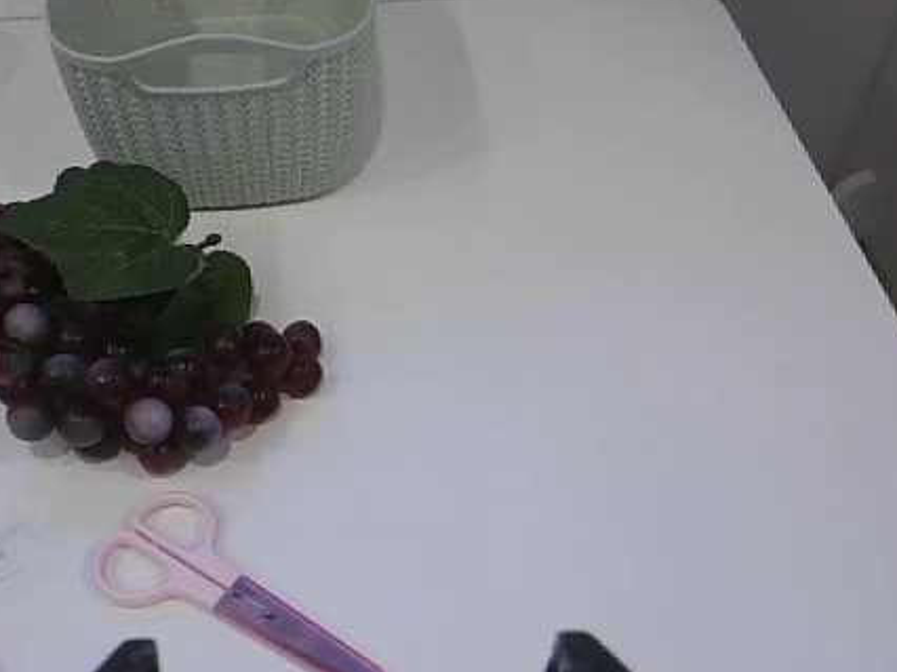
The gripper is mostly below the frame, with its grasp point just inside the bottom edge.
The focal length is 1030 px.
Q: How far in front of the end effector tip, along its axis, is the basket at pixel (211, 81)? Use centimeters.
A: 38.4 cm
